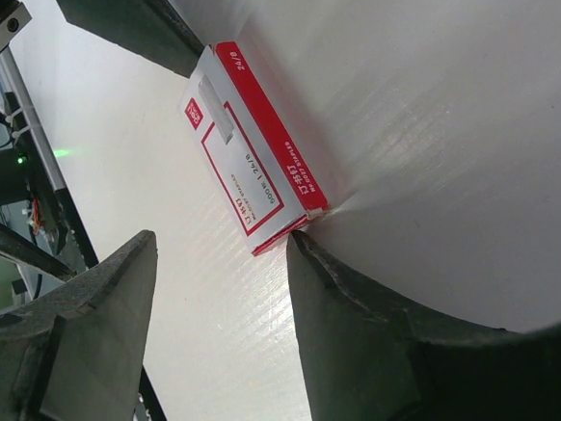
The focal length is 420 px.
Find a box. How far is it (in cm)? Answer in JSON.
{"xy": [275, 197], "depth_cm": 13.6}
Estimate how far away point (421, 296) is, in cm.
11.4
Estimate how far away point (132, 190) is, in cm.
26.7
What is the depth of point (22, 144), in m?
0.461
